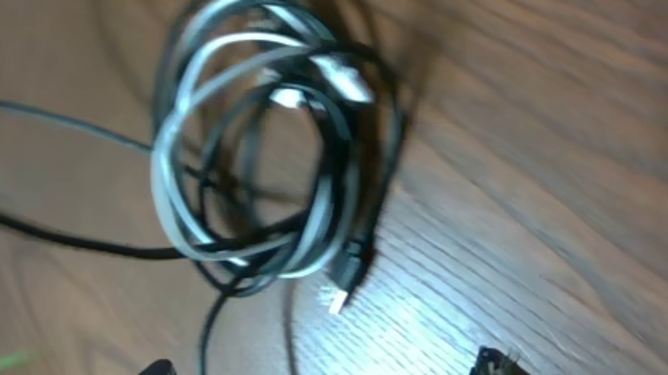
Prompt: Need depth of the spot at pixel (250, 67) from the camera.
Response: 22.9 centimetres

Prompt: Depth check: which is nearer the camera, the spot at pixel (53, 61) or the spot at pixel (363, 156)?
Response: the spot at pixel (363, 156)

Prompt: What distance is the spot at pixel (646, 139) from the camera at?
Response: 17.3 centimetres

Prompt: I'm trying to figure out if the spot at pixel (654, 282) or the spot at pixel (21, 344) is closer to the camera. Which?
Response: the spot at pixel (654, 282)

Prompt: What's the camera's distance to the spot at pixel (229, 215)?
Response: 27.2 centimetres

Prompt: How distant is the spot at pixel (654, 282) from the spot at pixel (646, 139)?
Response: 4.7 centimetres

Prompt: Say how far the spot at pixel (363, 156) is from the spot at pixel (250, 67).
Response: 6.3 centimetres

